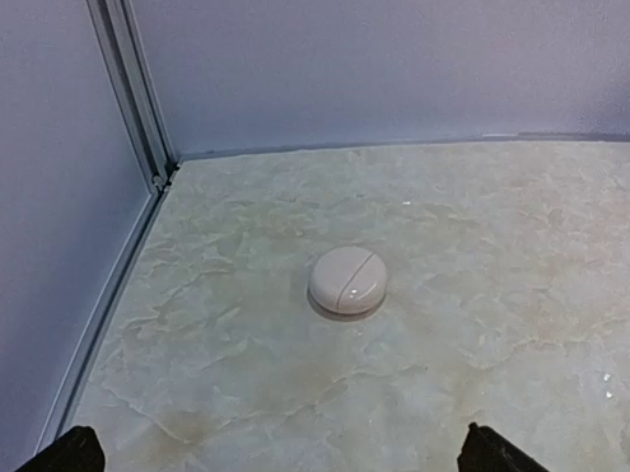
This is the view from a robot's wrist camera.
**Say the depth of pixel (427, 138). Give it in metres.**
0.458

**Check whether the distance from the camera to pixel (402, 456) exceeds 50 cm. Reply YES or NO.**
NO

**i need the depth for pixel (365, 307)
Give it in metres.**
0.260

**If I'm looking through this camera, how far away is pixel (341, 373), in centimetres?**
23.4

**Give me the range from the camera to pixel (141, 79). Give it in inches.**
16.1

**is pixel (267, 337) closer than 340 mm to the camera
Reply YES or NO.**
YES

